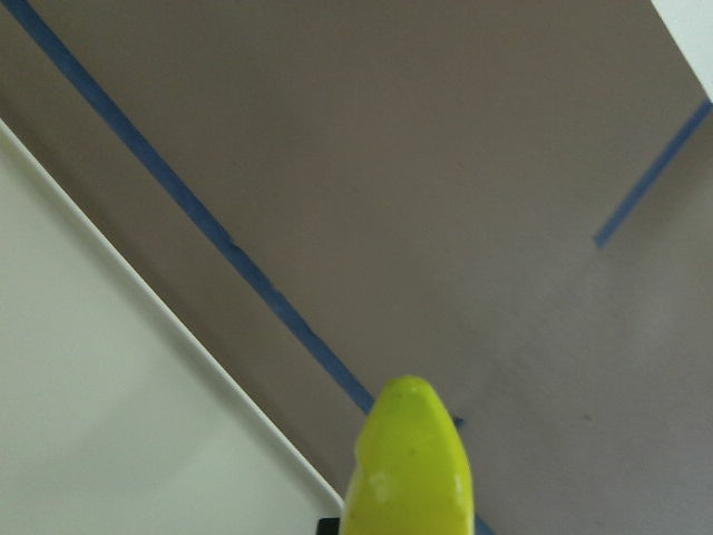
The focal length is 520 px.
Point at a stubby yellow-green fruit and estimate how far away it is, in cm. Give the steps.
Pixel: (412, 485)
Opposite edges: (355, 455), (466, 455)
Size in the image = 466 − 355 = 111 px
True size ≈ 3.0 cm
Distance from the camera = focal length × true size / size in the image = 520 × 3.0 / 111 = 14.1 cm
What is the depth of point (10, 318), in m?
0.240
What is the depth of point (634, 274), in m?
0.392
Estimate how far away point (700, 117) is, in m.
0.433
